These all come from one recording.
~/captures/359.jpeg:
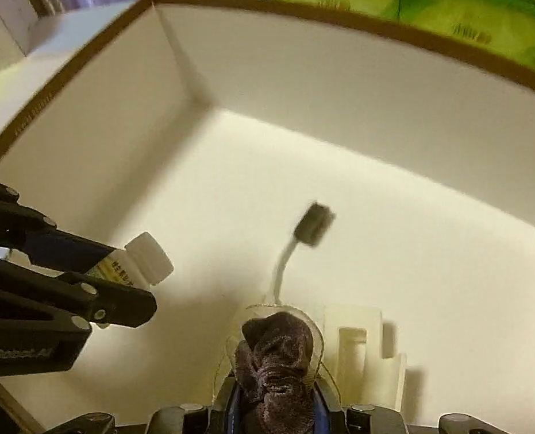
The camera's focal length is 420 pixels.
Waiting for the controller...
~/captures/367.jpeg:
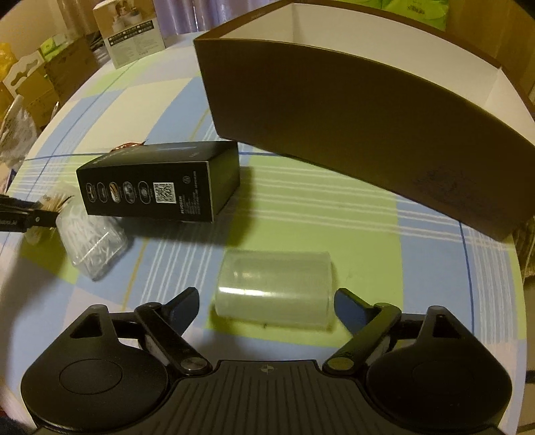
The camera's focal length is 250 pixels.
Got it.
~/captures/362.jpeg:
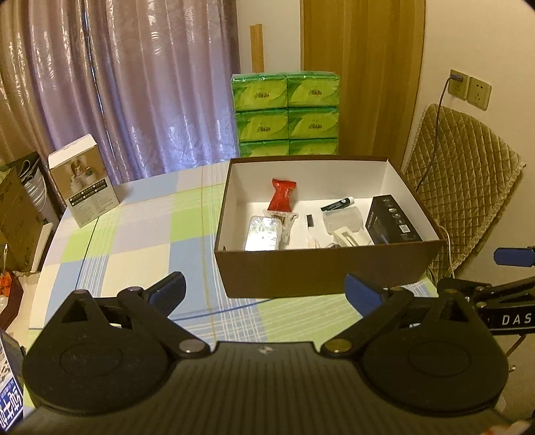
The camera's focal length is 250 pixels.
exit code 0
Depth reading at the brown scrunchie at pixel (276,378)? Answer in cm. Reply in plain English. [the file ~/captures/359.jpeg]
It's about 12 cm away.

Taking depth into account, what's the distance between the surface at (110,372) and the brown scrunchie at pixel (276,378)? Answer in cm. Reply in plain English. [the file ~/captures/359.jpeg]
That's roughly 17 cm.

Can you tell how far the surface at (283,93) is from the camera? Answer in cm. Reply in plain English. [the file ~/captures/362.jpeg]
Close to 55 cm.

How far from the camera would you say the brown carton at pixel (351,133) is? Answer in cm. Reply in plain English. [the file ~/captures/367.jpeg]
It's 19 cm away.

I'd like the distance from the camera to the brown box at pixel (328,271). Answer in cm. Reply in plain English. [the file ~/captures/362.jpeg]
34 cm, roughly.

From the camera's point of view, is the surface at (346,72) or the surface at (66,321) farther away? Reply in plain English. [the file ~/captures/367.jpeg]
The surface at (66,321) sits farther back.

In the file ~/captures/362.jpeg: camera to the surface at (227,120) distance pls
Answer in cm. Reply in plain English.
Maybe 143 cm.

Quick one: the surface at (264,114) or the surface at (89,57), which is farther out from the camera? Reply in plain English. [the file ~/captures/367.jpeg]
The surface at (89,57) lies farther out.

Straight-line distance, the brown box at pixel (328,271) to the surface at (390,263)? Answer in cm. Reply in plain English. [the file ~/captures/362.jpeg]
Roughly 10 cm.

